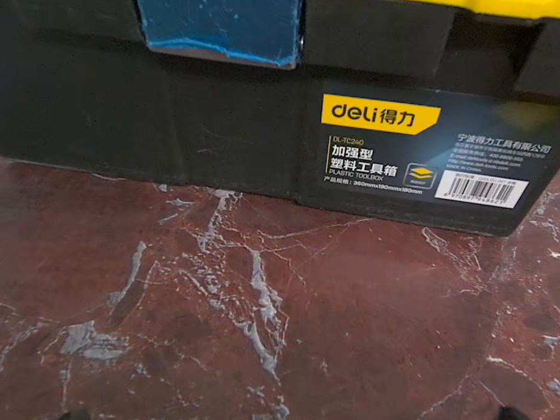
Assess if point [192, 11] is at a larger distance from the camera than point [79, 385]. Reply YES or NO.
NO
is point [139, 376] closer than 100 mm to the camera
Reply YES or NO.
NO
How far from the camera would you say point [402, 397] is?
186 mm
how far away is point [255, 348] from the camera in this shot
198 mm
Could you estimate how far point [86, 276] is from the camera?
222 mm
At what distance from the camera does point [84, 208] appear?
252 mm
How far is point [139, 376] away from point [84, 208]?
110 mm
